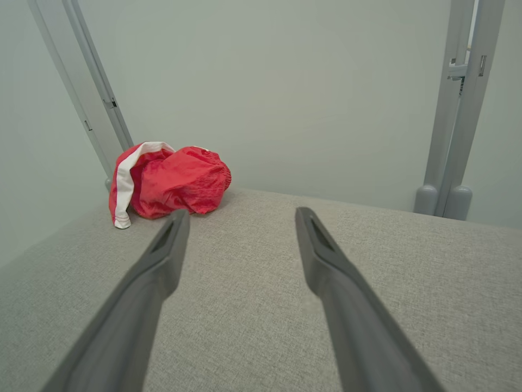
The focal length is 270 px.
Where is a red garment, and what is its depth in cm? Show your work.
Location: (166, 180)
Endpoints: (111, 189), (227, 168)
Apparent size = sqrt((227 - 111)^2 + (189 - 168)^2) = 118 px
True size: about 18.8 cm
Depth = focal length * true size / apparent size = 270 * 18.8 / 118 = 43.0 cm
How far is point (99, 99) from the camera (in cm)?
83.7
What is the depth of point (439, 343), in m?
0.191
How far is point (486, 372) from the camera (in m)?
0.169
